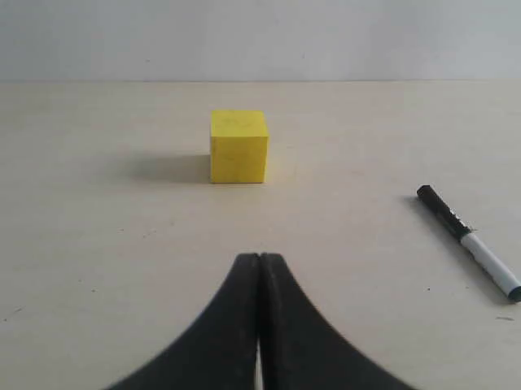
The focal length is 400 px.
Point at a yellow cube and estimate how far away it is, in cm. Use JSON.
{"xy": [238, 145], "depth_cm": 41.0}
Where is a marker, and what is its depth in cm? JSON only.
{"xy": [469, 242], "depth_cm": 38.0}
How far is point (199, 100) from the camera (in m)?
0.621
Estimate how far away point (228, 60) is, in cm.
65.1
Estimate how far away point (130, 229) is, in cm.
37.8
